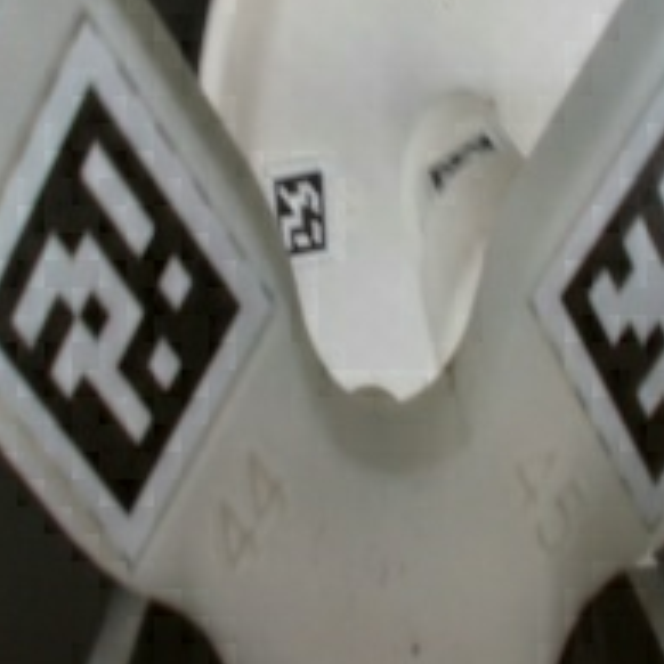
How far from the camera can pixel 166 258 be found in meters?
0.059

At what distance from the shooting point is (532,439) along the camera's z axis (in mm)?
65

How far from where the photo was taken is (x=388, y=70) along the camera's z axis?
0.208 metres

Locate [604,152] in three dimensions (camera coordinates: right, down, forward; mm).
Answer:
(30, -11, 59)

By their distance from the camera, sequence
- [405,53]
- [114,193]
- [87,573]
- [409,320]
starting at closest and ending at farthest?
[114,193], [405,53], [409,320], [87,573]

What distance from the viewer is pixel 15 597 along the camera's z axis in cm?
26.3

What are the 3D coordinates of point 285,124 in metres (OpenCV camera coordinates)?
(-0.018, -0.046, 0.212)

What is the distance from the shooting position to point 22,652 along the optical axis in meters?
0.271

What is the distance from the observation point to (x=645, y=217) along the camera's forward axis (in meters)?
0.060

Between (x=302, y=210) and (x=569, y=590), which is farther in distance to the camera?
(x=302, y=210)

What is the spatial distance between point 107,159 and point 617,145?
0.180 ft

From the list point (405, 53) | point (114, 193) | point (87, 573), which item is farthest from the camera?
point (87, 573)

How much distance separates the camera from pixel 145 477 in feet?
0.210

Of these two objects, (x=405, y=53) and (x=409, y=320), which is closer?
(x=405, y=53)

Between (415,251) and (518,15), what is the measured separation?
0.064 m

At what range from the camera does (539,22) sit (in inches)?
8.11

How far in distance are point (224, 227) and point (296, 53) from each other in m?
0.156

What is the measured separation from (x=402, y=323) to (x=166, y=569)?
0.574 feet

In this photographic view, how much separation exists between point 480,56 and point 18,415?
18.6cm

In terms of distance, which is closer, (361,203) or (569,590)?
(569,590)

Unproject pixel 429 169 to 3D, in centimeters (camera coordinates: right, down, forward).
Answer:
(3.5, -3.3, 19.1)

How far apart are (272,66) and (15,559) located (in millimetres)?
178

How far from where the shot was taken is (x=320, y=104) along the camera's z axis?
0.210 meters
